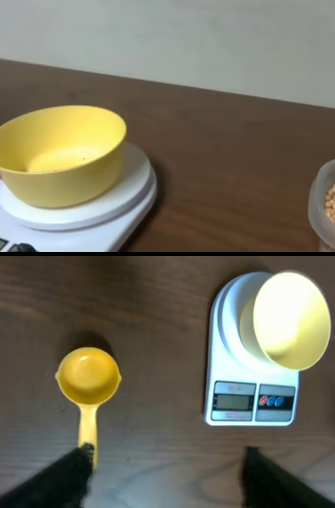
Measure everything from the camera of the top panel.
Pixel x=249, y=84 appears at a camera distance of 0.606 m.
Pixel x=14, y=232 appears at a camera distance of 0.330 m.
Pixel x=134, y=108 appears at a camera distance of 0.594 m.
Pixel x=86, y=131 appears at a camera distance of 0.387 m.
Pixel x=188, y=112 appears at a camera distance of 0.572 m.
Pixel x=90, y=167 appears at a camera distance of 0.307 m.
